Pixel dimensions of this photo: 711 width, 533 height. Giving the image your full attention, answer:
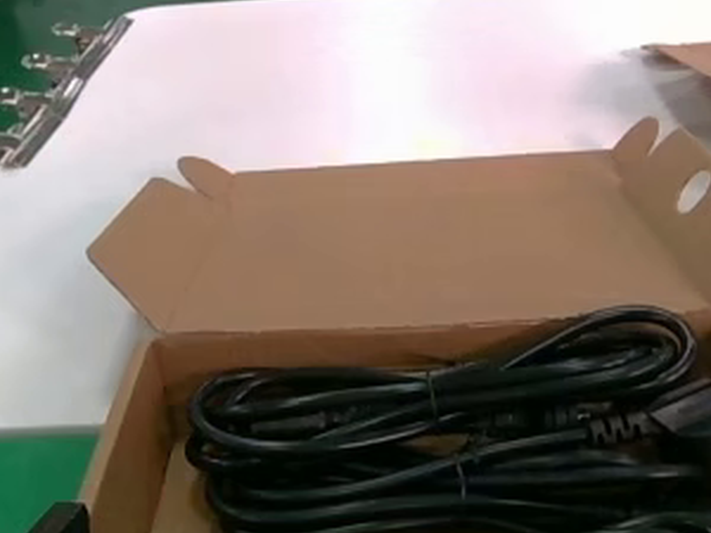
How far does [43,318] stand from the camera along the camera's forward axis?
47.1cm

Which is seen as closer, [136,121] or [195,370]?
[195,370]

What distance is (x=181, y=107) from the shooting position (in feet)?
2.183

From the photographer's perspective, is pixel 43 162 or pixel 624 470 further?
pixel 43 162

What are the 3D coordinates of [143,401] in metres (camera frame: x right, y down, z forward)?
(-0.081, 0.051, 0.364)

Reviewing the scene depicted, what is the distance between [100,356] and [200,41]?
404mm

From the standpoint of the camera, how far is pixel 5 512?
1.224 feet

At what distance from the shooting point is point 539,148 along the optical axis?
1.828 feet

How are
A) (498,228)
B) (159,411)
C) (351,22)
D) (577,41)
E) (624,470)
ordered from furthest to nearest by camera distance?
(351,22) → (577,41) → (498,228) → (159,411) → (624,470)

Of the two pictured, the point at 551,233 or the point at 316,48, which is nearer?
the point at 551,233

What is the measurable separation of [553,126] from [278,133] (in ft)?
0.585

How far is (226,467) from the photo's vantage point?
35.5cm

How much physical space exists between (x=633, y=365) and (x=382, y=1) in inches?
21.29

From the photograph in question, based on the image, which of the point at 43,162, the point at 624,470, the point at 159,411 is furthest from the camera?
the point at 43,162

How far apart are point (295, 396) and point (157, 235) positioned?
0.129 metres

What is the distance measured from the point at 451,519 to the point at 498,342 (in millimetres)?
76

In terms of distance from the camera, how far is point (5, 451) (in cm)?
40.0

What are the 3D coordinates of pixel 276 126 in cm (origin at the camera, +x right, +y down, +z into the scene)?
(-5.3, -9.5, 62.2)

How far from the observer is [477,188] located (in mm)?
504

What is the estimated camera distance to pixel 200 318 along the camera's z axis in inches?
15.67

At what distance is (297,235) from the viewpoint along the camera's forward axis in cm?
47.4

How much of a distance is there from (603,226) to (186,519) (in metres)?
0.236

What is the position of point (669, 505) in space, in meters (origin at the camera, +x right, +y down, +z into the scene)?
(0.107, 0.081, 0.322)
